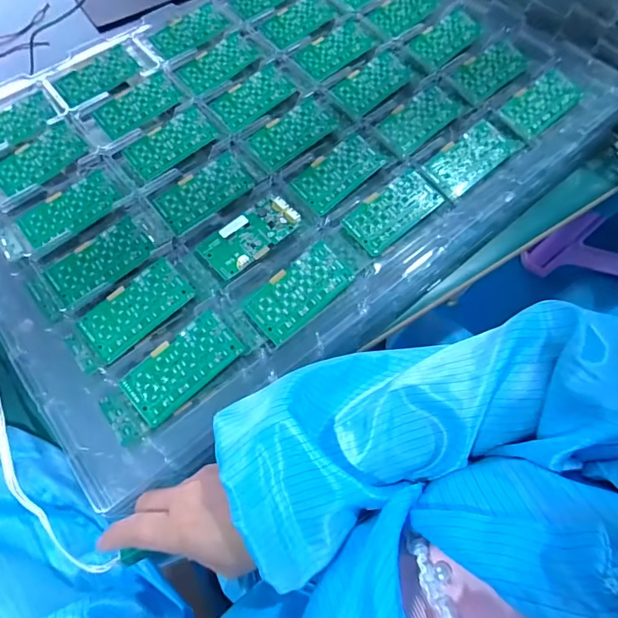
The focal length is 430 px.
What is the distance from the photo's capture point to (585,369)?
245 mm

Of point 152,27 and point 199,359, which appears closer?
point 199,359

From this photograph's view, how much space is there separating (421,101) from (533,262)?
106.4 centimetres

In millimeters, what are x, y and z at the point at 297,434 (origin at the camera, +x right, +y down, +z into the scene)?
(-8, 75, 263)

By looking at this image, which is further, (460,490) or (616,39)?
(616,39)

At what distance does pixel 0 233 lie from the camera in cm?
38.9

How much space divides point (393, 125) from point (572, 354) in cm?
31.0

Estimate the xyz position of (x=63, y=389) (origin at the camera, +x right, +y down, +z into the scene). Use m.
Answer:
(-0.206, 0.067, 0.347)

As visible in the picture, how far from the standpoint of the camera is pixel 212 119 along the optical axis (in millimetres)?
455

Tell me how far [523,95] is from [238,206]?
1.108 feet

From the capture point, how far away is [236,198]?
416mm

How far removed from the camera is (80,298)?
0.36 meters

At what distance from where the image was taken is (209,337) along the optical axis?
0.35 metres

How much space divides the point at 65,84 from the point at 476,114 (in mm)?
457

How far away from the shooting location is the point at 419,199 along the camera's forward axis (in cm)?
42.0

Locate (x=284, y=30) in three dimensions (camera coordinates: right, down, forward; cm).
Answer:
(-3.1, -34.3, 52.3)

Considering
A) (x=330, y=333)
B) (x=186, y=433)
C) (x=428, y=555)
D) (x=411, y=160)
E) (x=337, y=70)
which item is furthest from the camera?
(x=337, y=70)

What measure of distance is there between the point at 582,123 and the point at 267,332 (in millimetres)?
393

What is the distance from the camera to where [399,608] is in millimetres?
201

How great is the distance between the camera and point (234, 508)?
25.3cm

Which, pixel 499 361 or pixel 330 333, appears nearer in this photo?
pixel 499 361

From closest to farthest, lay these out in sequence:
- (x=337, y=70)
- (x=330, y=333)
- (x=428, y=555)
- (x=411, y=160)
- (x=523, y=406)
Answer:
(x=428, y=555) < (x=523, y=406) < (x=330, y=333) < (x=411, y=160) < (x=337, y=70)

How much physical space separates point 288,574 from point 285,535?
2.4 centimetres
